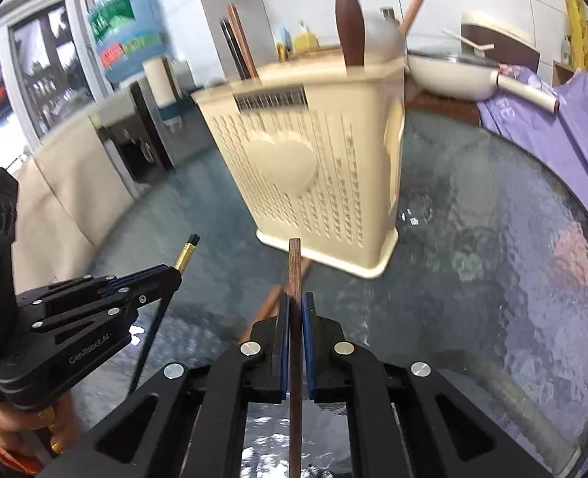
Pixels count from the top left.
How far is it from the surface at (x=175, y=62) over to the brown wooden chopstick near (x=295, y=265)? 0.991 metres
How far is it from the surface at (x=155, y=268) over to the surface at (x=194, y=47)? 0.914 metres
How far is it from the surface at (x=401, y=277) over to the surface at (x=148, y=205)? 0.421 metres
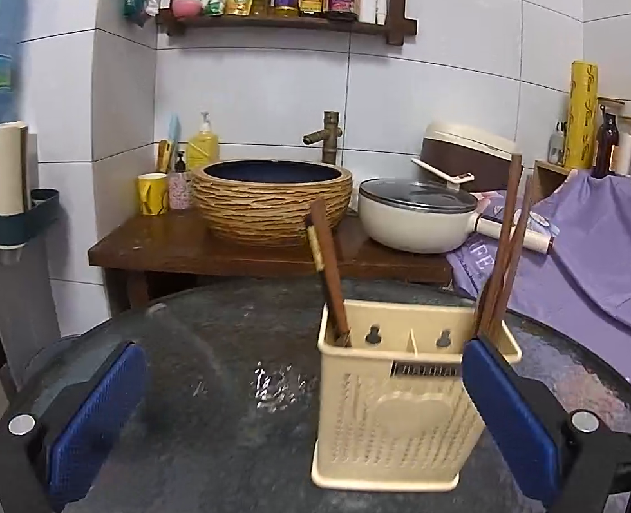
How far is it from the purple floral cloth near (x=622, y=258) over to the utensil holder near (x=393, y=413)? 0.815 metres
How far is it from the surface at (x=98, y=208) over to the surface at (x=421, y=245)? 0.729 metres
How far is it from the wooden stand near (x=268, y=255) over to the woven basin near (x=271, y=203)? 0.108 metres
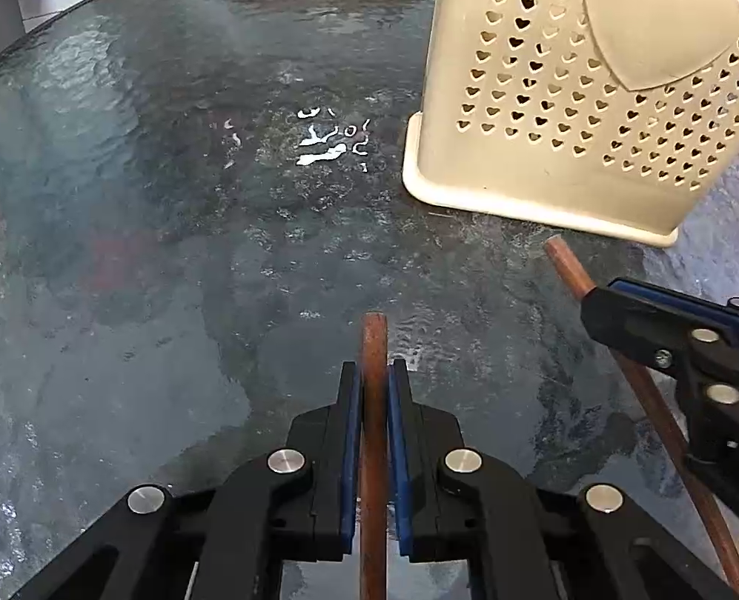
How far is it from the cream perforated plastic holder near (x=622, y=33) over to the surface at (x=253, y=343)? 0.149 metres
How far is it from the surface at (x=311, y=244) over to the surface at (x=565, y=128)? 0.101 metres
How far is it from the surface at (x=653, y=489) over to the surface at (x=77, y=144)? 0.285 metres
